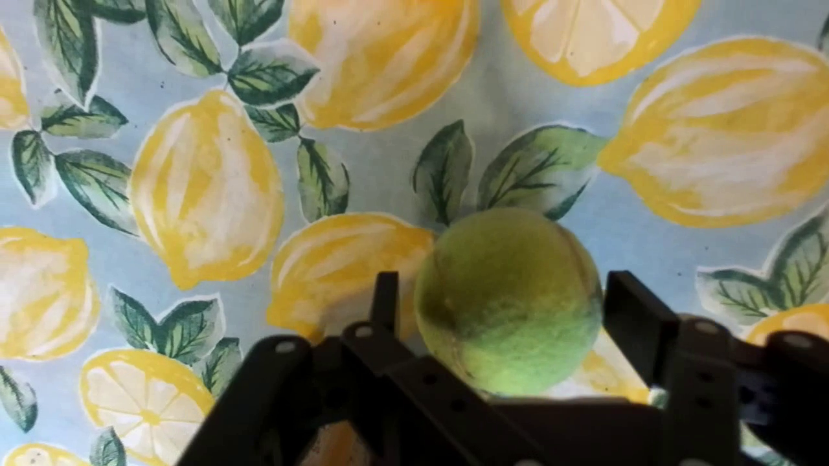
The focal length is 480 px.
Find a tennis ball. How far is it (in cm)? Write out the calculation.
Position in the image: (508, 298)
Endpoints: (429, 253), (589, 350)
Span in the image = sqrt((589 - 429)^2 + (350 - 253)^2) = 187 px
Actual span ≈ 5.8 cm
Depth = focal length * actual span / span in the image = 480 * 5.8 / 187 = 14.9 cm
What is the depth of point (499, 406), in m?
0.097
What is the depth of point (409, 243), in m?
0.205
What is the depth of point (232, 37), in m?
0.188
